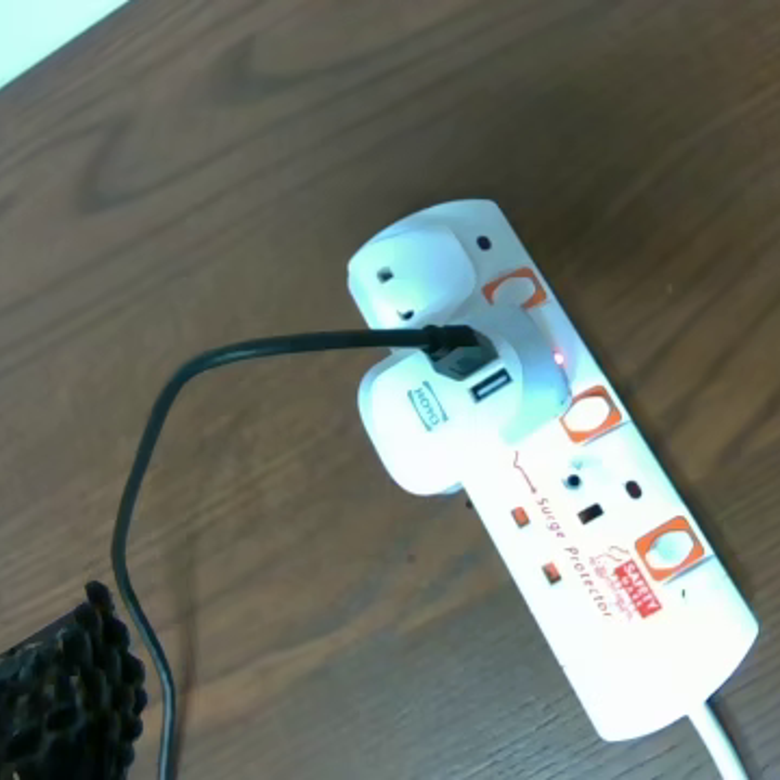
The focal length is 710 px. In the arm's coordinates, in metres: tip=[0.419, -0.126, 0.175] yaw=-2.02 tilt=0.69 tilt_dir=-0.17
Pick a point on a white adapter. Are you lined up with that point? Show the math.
White adapter: pixel (503, 423)
Spot straight below the gripper: (556, 590)
Error right in the image ≈ -0.013 m
Error up in the image ≈ 0.053 m
Image right, in the arm's axes = (cos(yaw), sin(yaw)) = (cos(-2.02), sin(-2.02)) = (-0.434, -0.901)
Image up, in the arm's axes = (-sin(yaw), cos(yaw)) = (0.901, -0.434)
Move = error right × image right + error up × image up = -0.013 × (-0.434, -0.901) + 0.053 × (0.901, -0.434) = (0.053, -0.011) m
Goal = tip + move = (0.419, -0.126) + (0.053, -0.011) = (0.472, -0.137) m
Distance to move = √(0.053² + (-0.011)²) = 0.054 m
Lined up (within 0.02 m)? 0.054 ≥ 0.02, so no
